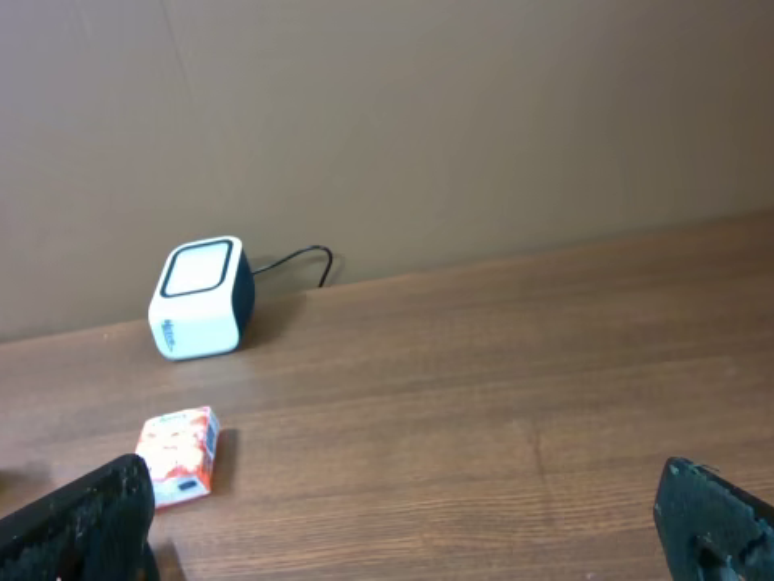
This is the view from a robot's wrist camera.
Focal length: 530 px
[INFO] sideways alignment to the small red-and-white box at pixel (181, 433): left 165 millimetres
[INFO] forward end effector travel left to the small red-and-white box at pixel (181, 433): 230 millimetres
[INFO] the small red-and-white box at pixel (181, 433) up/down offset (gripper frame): down 183 millimetres
